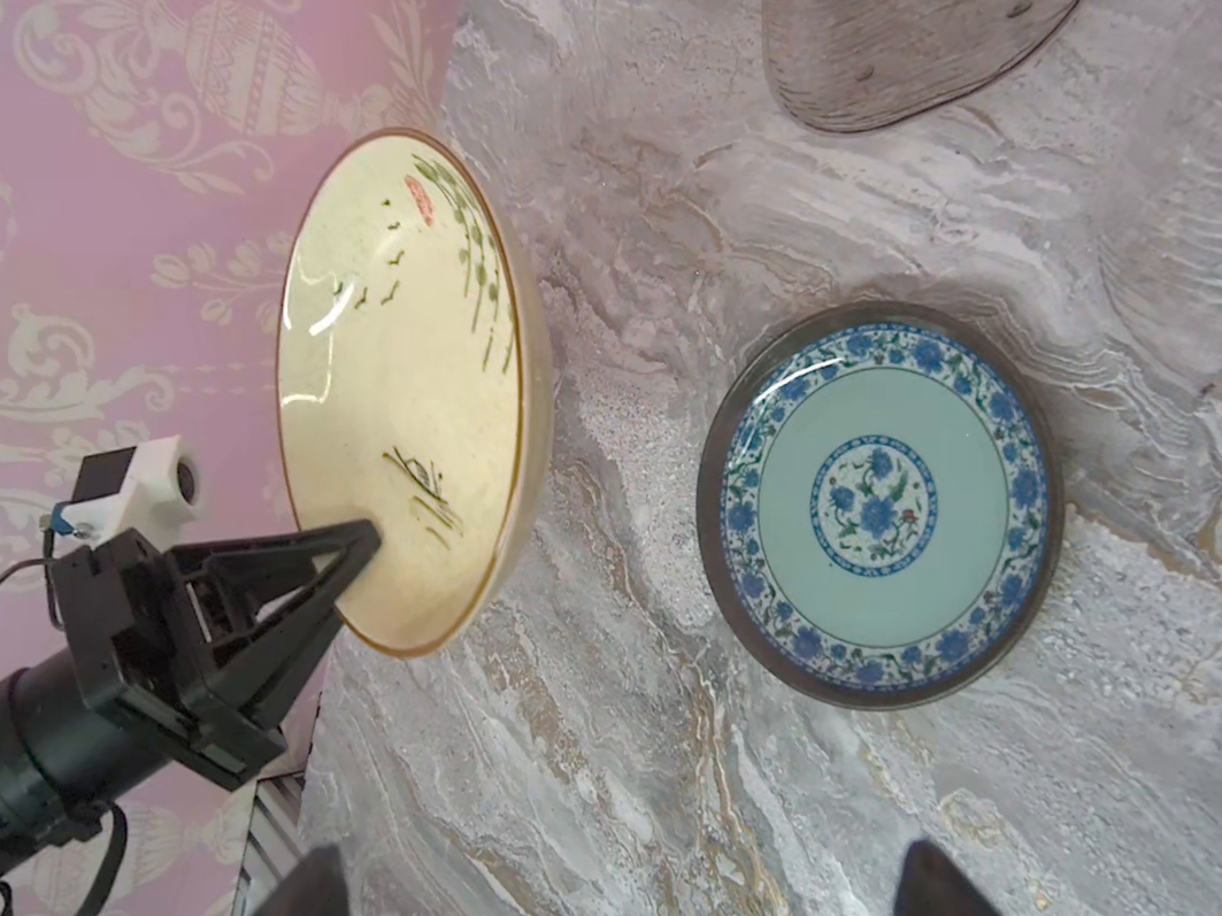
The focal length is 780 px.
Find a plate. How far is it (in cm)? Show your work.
Pixel: (881, 485)
Endpoints: (813, 317), (939, 694)
Apparent span = sqrt((939 - 813)**2 + (694 - 317)**2) = 397 px
Real span ~ 14.9 cm
Depth = focal length * real span / apparent span = 780 * 14.9 / 397 = 29.3 cm
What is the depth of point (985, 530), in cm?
28.9
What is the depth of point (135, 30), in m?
0.503
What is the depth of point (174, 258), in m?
0.543
